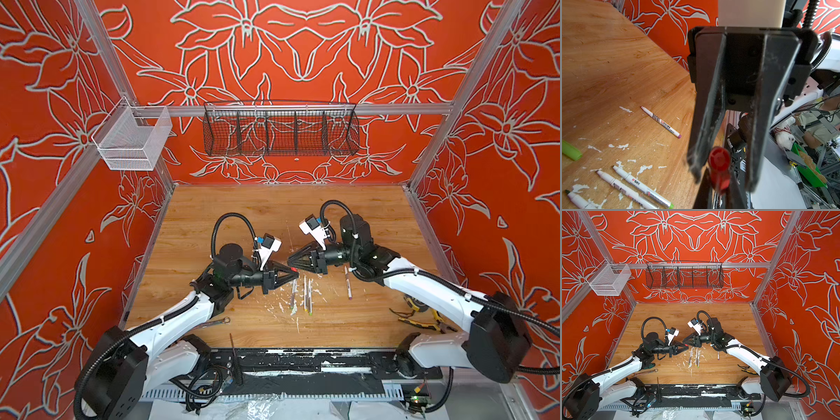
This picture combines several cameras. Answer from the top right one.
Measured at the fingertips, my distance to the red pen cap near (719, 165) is 0.030 metres.
